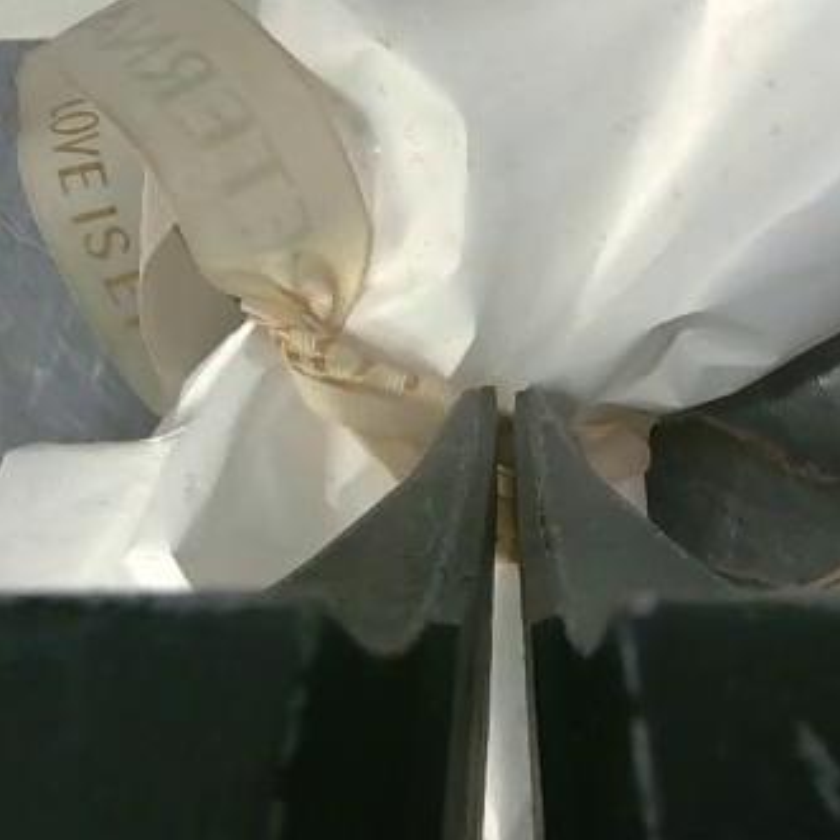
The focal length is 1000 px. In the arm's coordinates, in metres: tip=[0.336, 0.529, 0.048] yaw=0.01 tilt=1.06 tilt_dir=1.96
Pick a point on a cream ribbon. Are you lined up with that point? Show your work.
Cream ribbon: pixel (196, 196)
Where the gripper would land, going straight down: (596, 406)
Gap right in the image ~ -0.041 m
Gap up in the image ~ 0.033 m
Image right, in the arm's axes = (cos(yaw), sin(yaw)) = (cos(0.01), sin(0.01)) = (1.000, 0.010)
Image up, in the arm's axes = (-sin(yaw), cos(yaw)) = (-0.010, 1.000)
Move = gap right * image right + gap up * image up = -0.041 * (1.000, 0.010) + 0.033 * (-0.010, 1.000) = (-0.041, 0.033) m
Goal = tip + move = (0.336, 0.529) + (-0.041, 0.033) = (0.295, 0.562) m
Distance to move = sqrt((-0.041)**2 + 0.033**2) = 0.053 m
Lined up (within 0.02 m)? 0.053 >= 0.02, so no
